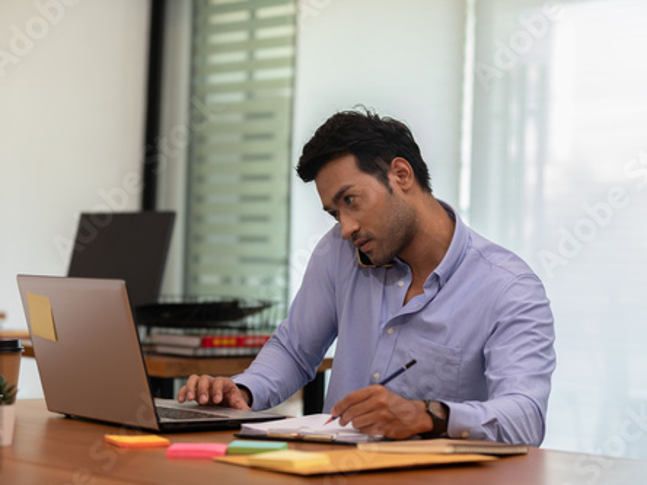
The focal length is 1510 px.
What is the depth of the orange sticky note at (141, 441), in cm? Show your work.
Endpoints: (105, 441), (170, 441)
Physical size ≈ 8.2 cm
Size in the image = 170 - 105 = 65 px
Distance = focal length × physical size / size in the image = 1510 × 8.2 / 65 = 190.5 cm
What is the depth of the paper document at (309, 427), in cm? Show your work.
Endpoints: (239, 430), (381, 438)
Physical size ≈ 18.7 cm
Size in the image = √((381 - 239)² + (438 - 430)²) = 142 px
Distance = focal length × physical size / size in the image = 1510 × 18.7 / 142 = 198.9 cm
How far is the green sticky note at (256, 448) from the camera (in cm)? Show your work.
Endpoints: (226, 447), (287, 447)
Physical size ≈ 7.5 cm
Size in the image = 287 - 226 = 61 px
Distance = focal length × physical size / size in the image = 1510 × 7.5 / 61 = 185.7 cm
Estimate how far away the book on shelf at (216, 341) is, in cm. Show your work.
Endpoints: (148, 340), (266, 341)
Physical size ≈ 24.5 cm
Size in the image = √((266 - 148)² + (341 - 340)²) = 118 px
Distance = focal length × physical size / size in the image = 1510 × 24.5 / 118 = 313.5 cm
